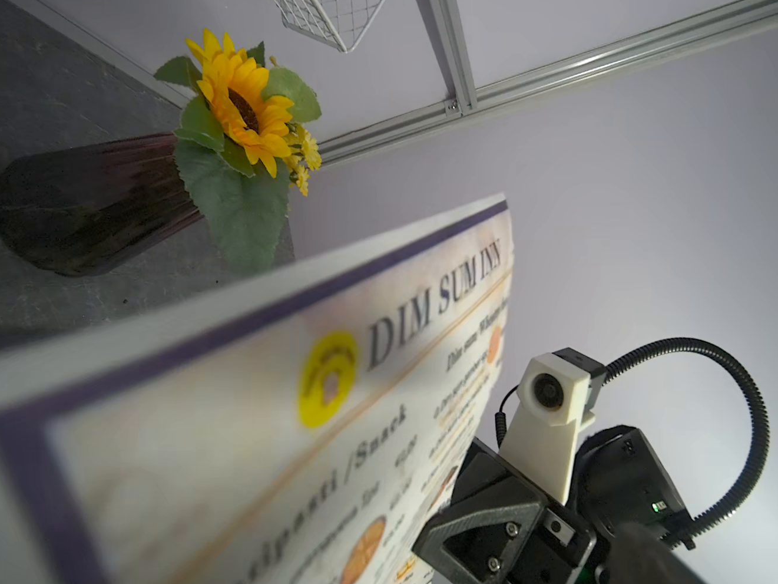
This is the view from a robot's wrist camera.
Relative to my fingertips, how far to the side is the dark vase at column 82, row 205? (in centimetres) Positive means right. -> -27.9
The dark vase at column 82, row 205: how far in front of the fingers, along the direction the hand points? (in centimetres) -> 26.5
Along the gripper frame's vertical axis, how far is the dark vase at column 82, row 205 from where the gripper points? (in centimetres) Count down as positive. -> -2.4
